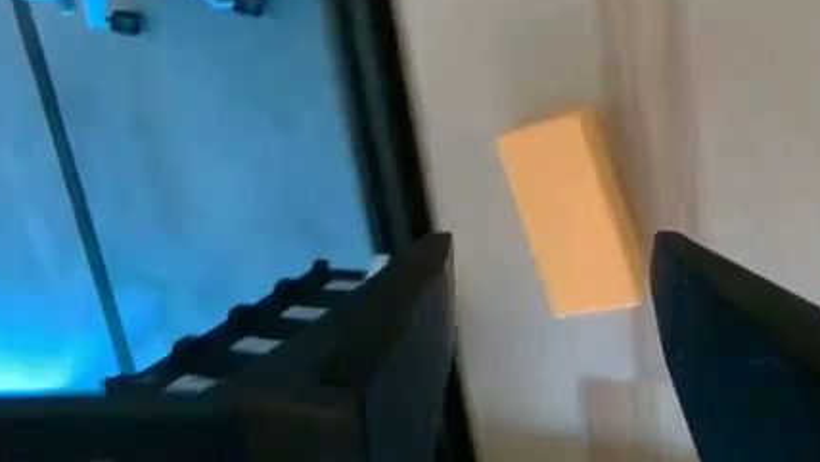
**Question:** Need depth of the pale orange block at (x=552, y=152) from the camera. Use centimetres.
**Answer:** ~19.6 centimetres

